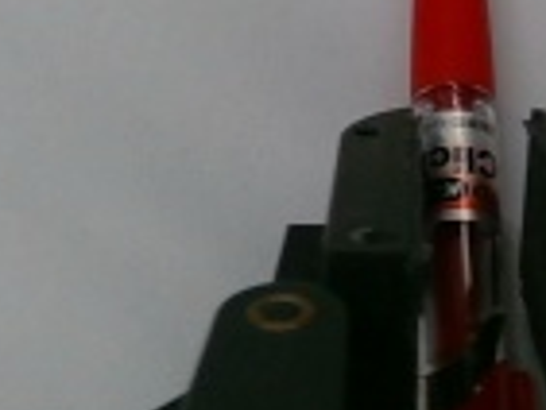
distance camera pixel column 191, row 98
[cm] 12.6cm
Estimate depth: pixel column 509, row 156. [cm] 9.7cm
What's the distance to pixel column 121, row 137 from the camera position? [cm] 12.6cm
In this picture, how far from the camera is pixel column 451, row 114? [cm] 9.4cm
